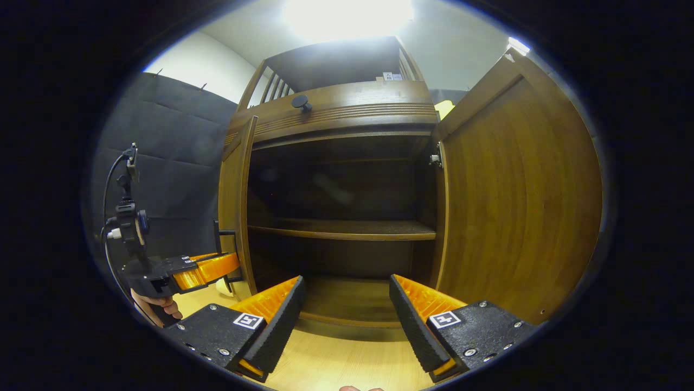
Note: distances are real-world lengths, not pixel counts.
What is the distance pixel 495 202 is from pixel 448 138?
0.153 m

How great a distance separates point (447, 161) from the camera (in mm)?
253

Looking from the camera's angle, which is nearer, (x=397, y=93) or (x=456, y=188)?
(x=456, y=188)

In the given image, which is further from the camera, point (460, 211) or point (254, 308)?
point (460, 211)

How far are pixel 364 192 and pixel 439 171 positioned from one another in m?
0.439

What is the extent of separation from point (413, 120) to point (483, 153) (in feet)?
0.636

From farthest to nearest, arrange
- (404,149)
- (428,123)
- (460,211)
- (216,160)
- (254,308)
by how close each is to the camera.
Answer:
1. (216,160)
2. (404,149)
3. (428,123)
4. (460,211)
5. (254,308)

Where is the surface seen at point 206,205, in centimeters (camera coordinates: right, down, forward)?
(-95.2, 4.4, 88.1)

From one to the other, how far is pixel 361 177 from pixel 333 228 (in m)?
0.358

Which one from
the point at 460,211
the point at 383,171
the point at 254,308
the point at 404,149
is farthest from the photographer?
the point at 383,171

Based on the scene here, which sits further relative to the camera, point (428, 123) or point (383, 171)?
point (383, 171)

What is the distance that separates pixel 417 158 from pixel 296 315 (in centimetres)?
59.3

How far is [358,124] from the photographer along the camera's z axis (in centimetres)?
32.9

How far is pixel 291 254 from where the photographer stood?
812 mm

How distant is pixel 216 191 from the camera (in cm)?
95.5

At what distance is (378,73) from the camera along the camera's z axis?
2.054 feet

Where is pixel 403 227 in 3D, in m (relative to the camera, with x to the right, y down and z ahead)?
(0.137, 0.079, 0.413)

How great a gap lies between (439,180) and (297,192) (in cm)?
64.0

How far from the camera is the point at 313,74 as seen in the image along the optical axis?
0.667 meters

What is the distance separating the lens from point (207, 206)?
2.912ft

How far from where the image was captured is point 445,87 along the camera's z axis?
96.1 cm

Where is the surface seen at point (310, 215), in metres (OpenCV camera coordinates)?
(-0.170, 0.082, 0.767)

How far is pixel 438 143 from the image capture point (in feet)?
0.879
